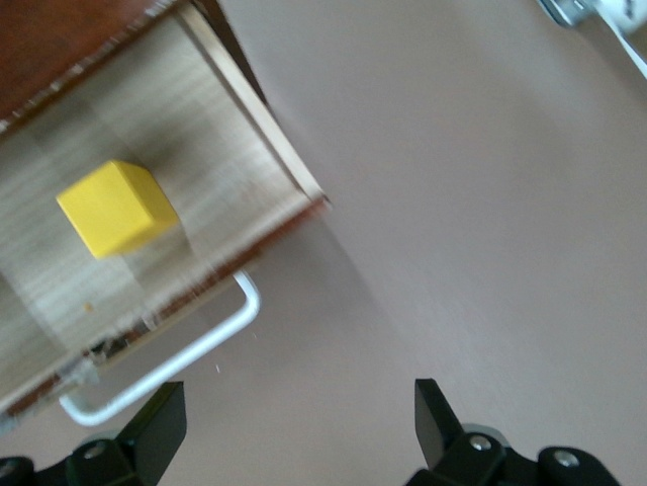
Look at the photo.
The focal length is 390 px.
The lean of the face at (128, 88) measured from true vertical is 85°.
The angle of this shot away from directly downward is 2°.
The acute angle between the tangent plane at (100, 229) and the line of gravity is 88°.
